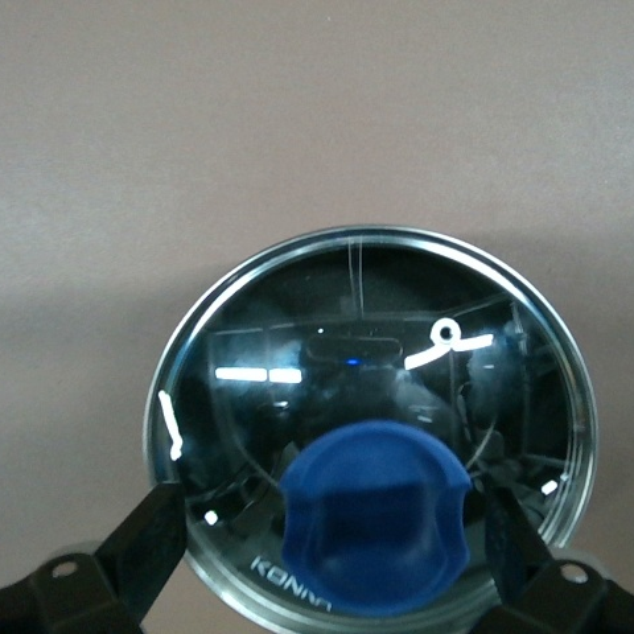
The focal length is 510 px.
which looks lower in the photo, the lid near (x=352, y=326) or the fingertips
the fingertips

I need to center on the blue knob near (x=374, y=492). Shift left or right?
right

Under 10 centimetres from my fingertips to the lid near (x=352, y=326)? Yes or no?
yes

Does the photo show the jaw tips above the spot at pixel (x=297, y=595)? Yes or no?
yes

